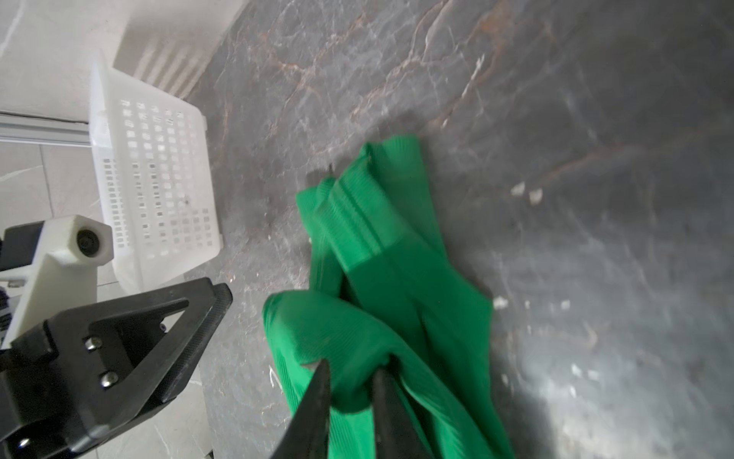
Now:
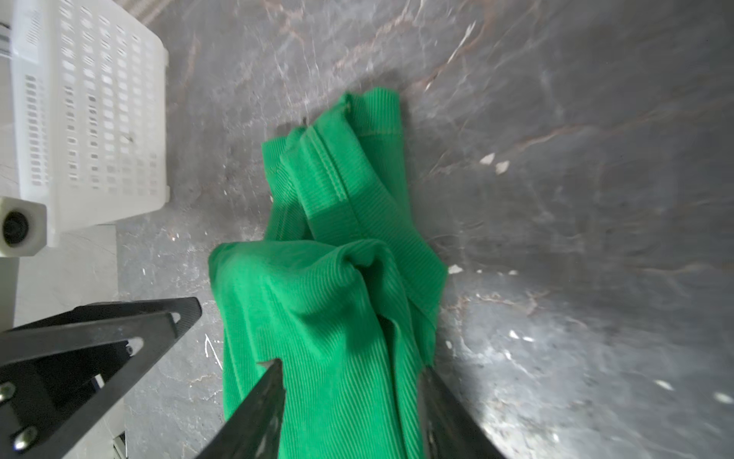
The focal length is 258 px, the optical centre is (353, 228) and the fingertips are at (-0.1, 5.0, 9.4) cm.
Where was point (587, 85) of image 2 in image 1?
[621, 103]
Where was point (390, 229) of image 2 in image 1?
[427, 273]
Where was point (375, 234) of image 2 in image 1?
[413, 278]
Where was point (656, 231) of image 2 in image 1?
[731, 255]
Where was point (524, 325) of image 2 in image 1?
[587, 360]
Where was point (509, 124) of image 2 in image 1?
[537, 151]
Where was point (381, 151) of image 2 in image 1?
[408, 195]
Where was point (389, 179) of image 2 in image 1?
[420, 222]
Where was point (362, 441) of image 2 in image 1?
out of view
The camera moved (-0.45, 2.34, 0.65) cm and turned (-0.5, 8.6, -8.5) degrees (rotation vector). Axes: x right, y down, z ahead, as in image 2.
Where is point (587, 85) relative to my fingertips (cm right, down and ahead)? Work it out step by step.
Match in image 1: (621, 103)
Lens distortion: small
Corrected for the turn = (621, 103) rotated by (0.5, -8.6, 8.5) degrees = (565, 150)
Parallax in y = 150 − 85 = 65 px
Pixels from centre = 150 − 228 = -78 px
Depth = (focal length × move down − pixels from centre × move ahead) / parallax = (258 × 2.34 − (-78) × 0.65) / 65 = (603.72 − (-50.7)) / 65 = 654.42 / 65 = 10.1 cm
Right of the camera ≈ 9.2 cm
Down from the camera ≈ -5.3 cm
From the fingertips = (right, down, depth) − fingertips = (9.2, -5.3, 10.1) − (-0.1, 5.0, 9.4) = (9.3, -10.3, 0.7) cm
Between the fingers? no
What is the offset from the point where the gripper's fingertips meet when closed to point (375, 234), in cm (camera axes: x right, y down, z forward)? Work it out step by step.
Match in image 1: (413, 278)
Lens distortion: small
Corrected for the turn = (413, 278) rotated by (0.5, -8.6, 8.5) degrees = (366, 280)
Parallax in y = 280 − 234 = 46 px
Pixels from centre = 280 − 228 = 52 px
Depth = (focal length × move down − pixels from centre × move ahead) / parallax = (258 × 2.34 − 52 × 0.65) / 46 = (603.72 − 33.8) / 46 = 569.92 / 46 = 12.4 cm
Right of the camera = (x − centre x) × depth / focal length = (375 − 353) × 12.4 / 258 = 1.1 cm
Down from the camera = (y − centre y) × depth / focal length = (234 − 228) × 12.4 / 258 = 0.3 cm
From the fingertips = (right, down, depth) − fingertips = (1.1, 0.3, 12.4) − (-0.1, 5.0, 9.4) = (1.2, -4.7, 3.0) cm
Between the fingers? no
